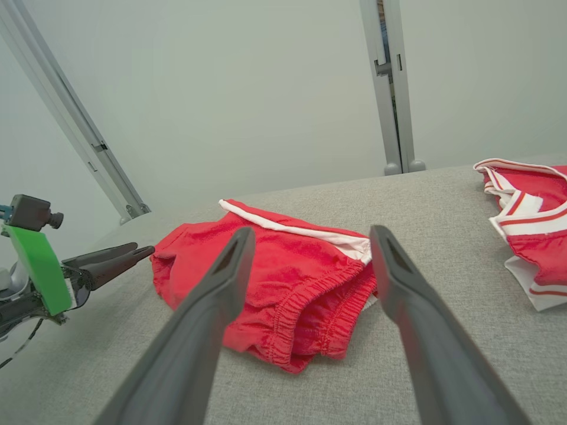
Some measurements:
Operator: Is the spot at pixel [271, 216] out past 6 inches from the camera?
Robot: yes
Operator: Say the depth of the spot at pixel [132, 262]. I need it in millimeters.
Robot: 382 millimeters or so.
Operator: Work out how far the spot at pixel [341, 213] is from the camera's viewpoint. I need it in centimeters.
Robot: 38.1 centimeters or so.
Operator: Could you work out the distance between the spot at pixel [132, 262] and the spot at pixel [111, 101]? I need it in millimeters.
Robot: I'd say 828 millimeters.
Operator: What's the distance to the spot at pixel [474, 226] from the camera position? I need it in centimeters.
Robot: Looks like 28.0 centimeters.
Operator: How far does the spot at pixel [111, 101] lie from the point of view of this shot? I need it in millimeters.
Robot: Estimated at 981 millimeters.
